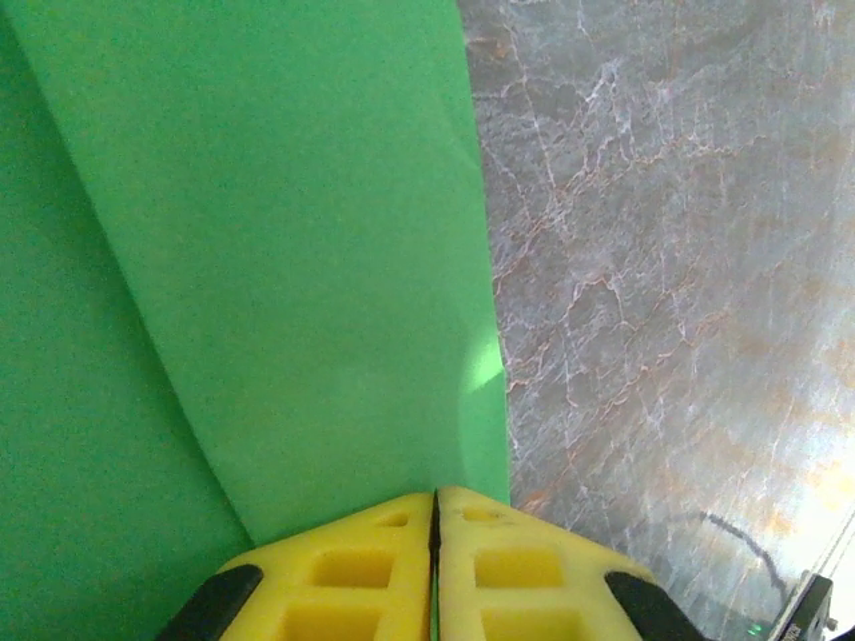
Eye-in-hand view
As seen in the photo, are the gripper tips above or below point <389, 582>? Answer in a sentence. In the photo, the gripper tips are above point <389, 582>.
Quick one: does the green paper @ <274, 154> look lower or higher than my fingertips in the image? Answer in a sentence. In the image, the green paper @ <274, 154> appears higher than the fingertips.
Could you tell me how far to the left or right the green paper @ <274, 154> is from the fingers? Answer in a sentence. To line the gripper up with the green paper @ <274, 154>, it needs to move 0.020m to the left.
